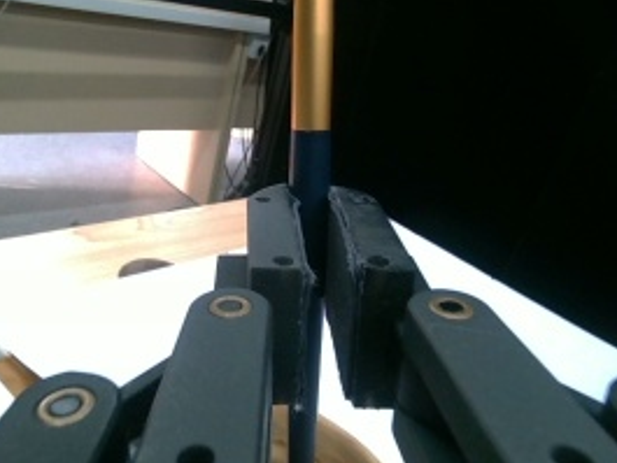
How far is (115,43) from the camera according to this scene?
1.400 metres

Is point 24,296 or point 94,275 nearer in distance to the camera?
point 24,296

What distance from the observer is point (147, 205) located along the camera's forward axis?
1.887m

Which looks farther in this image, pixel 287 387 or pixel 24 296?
pixel 24 296

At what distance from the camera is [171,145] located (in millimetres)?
2050

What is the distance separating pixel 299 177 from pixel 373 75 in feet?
4.159

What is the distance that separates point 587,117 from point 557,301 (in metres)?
0.367

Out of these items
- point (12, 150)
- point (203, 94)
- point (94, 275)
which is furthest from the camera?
point (12, 150)

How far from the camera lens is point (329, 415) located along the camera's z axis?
26.3cm

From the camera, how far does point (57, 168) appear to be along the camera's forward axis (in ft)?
6.483

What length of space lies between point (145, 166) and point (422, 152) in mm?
1394

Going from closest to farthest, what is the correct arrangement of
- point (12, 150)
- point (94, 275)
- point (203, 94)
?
point (94, 275) → point (203, 94) → point (12, 150)

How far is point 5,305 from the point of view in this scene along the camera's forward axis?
0.851ft

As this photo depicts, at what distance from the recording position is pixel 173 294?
1.018 ft

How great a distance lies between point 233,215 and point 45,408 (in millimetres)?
415

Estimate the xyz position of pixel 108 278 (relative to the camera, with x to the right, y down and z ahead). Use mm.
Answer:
(-138, 32, 337)

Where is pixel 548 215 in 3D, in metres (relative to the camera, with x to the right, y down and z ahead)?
(0.481, -0.034, 1.071)

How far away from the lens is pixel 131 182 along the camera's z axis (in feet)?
6.671

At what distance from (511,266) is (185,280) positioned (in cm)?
96.1

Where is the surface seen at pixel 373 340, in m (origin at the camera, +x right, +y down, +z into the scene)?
(0.010, 0.018, 0.085)

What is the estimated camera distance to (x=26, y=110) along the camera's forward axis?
4.317 feet

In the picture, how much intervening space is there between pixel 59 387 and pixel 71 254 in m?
0.322
